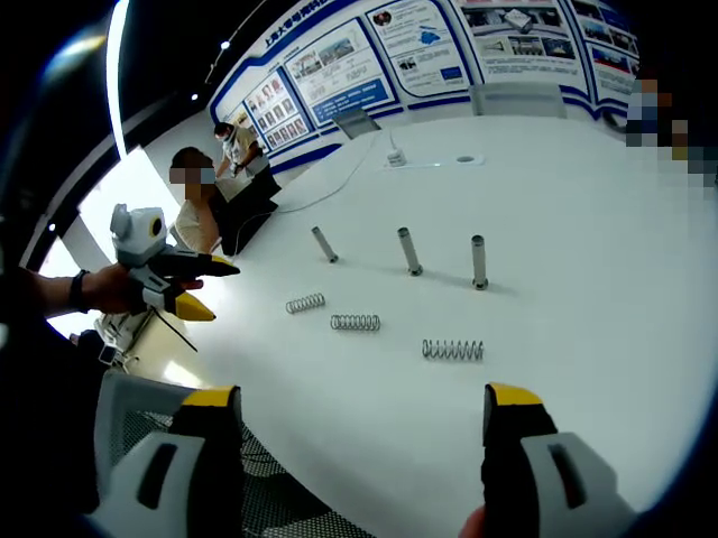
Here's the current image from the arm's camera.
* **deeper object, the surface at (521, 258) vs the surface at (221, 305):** the surface at (221, 305)
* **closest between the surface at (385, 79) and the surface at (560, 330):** the surface at (560, 330)
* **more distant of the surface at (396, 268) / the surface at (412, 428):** the surface at (396, 268)
